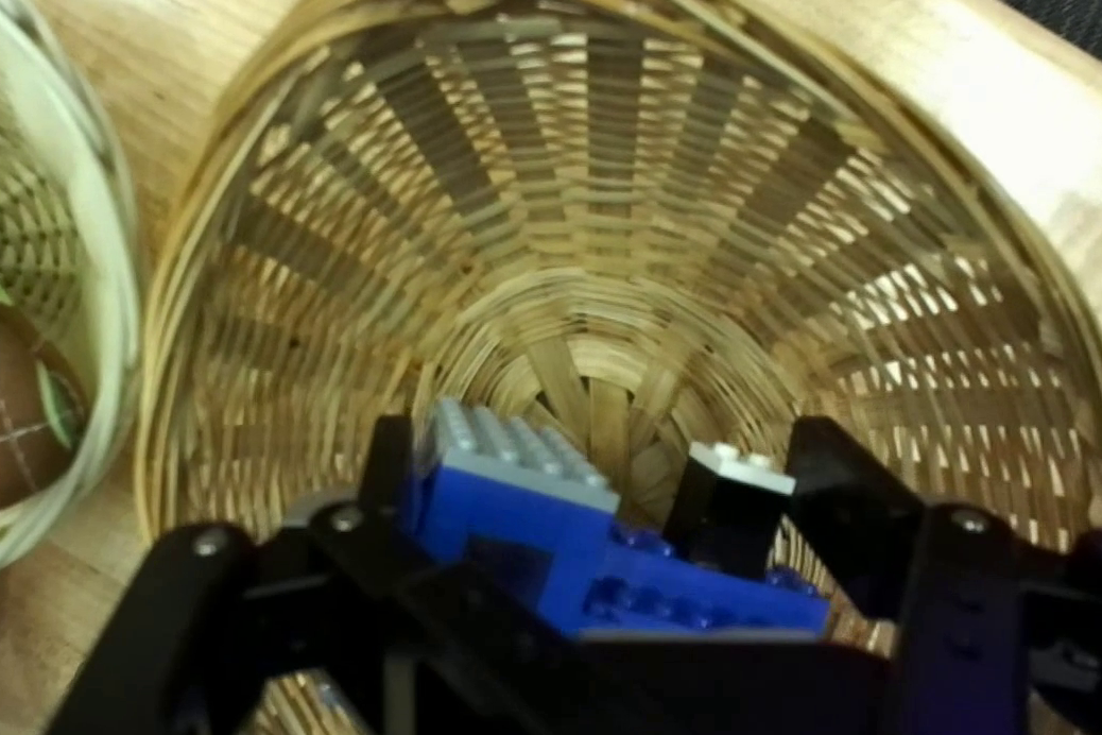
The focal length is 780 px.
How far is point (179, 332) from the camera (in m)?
0.147
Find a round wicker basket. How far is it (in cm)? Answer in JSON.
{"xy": [630, 143], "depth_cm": 14.7}
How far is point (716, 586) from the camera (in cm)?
14.7
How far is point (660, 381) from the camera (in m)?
0.188
